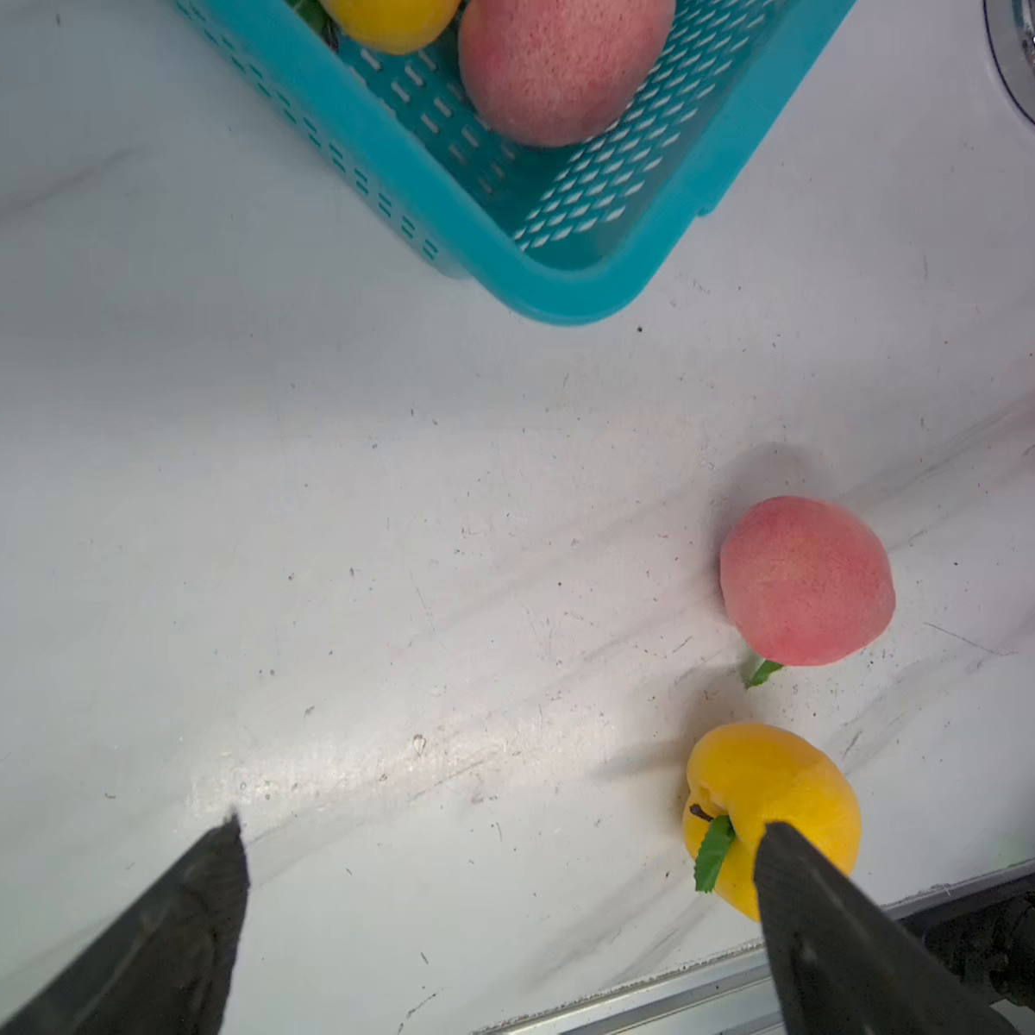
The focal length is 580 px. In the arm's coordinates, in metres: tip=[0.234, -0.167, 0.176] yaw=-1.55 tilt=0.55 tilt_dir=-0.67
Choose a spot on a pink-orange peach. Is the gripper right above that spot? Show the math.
Pink-orange peach: at (807, 587)
Spot straight below the gripper: (347, 626)
Error right in the image ~ 0.188 m
Error up in the image ~ 0.013 m
Image right, in the arm's axes = (cos(yaw), sin(yaw)) = (cos(-1.55), sin(-1.55)) = (0.021, -1.000)
Image up, in the arm's axes = (-sin(yaw), cos(yaw)) = (1.000, 0.021)
Move = error right * image right + error up * image up = 0.188 * (0.021, -1.000) + 0.013 * (1.000, 0.021) = (0.017, -0.188) m
Goal = tip + move = (0.234, -0.167) + (0.017, -0.188) = (0.251, -0.355) m
Distance to move = sqrt(0.017**2 + (-0.188)**2) = 0.189 m
Lined up (within 0.02 m)? 0.189 >= 0.02, so no
